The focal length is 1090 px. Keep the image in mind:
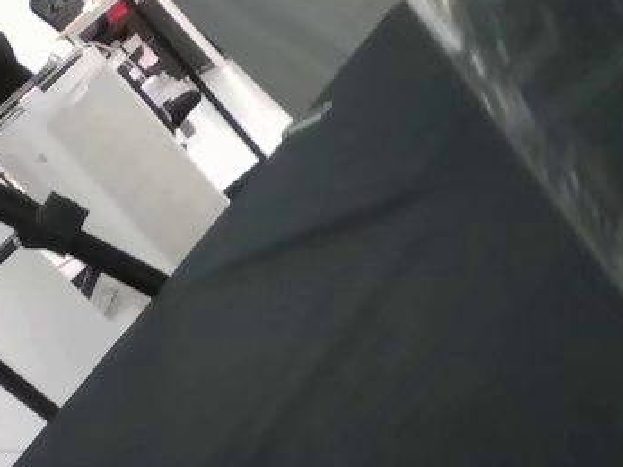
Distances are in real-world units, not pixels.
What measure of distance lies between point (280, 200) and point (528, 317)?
13.37 inches

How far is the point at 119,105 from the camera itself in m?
2.792

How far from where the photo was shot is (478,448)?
0.343 metres

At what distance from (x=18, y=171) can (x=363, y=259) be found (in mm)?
2333

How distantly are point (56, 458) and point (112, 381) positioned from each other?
63mm

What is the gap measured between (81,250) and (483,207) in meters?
0.359

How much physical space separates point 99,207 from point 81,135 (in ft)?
0.608

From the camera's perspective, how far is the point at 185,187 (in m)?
2.918

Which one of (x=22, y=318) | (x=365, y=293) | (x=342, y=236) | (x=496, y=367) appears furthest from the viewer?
(x=22, y=318)

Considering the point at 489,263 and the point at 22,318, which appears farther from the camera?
the point at 22,318

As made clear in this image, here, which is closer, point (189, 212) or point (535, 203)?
point (535, 203)

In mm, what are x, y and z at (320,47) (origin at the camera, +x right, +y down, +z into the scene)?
(18, -419, 2525)

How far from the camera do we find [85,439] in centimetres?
59.3

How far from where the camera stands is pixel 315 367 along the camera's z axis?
47.0 cm

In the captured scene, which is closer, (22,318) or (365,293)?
(365,293)

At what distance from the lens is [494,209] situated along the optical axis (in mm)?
478

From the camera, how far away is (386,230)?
1.779 feet

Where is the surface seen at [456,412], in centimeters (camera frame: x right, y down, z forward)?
(4.8, 6.0, 36.8)

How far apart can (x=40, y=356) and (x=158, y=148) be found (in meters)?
0.625

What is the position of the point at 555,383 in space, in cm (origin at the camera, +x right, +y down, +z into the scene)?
(7.5, 4.7, 34.5)

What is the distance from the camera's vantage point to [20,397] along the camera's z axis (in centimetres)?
108.4

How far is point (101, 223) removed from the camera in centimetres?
277.9

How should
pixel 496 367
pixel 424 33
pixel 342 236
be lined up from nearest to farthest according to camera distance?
pixel 496 367
pixel 342 236
pixel 424 33
